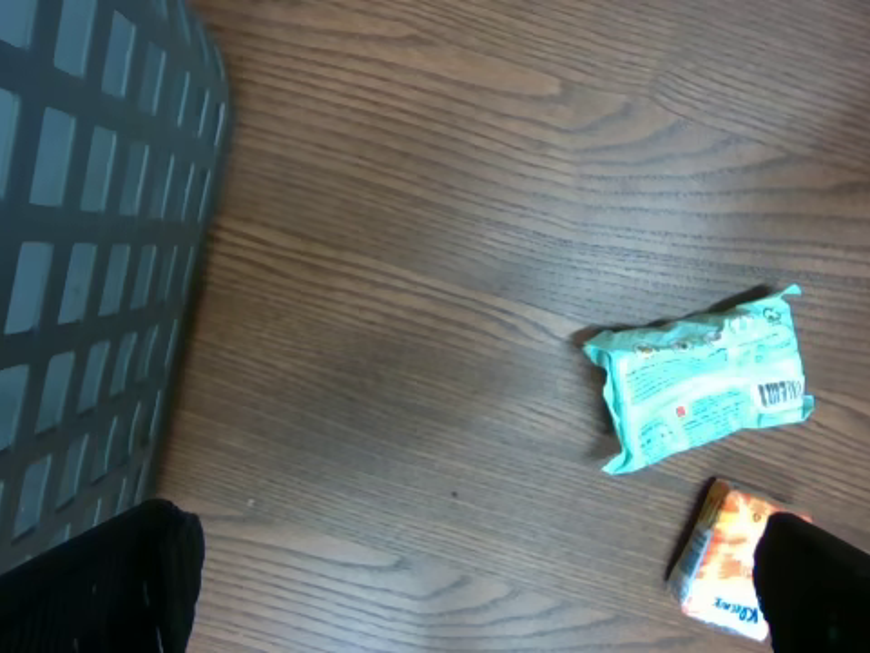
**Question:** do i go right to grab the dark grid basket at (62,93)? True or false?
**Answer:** false

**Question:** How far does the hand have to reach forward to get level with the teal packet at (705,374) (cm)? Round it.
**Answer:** Still 20 centimeters.

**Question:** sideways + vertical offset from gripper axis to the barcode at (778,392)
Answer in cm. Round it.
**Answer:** The in-plane displacement from the gripper axis to the barcode at (778,392) amounts to 16 centimeters to the right and 10 centimeters down.

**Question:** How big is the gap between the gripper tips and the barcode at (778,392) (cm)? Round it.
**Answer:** The gap is 28 centimeters.

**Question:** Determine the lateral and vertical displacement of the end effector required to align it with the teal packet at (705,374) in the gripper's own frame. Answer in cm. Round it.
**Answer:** The alignment correction needed for the teal packet at (705,374) in the end effector's frame is 12 centimeters to the right and 9 centimeters down.

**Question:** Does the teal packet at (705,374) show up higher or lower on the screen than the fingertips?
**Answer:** In the picture, the teal packet at (705,374) appears higher than the fingertips.

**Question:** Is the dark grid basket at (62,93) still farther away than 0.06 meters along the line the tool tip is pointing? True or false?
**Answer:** true

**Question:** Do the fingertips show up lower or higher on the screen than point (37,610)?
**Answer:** In the shot, the fingertips appear higher than point (37,610).

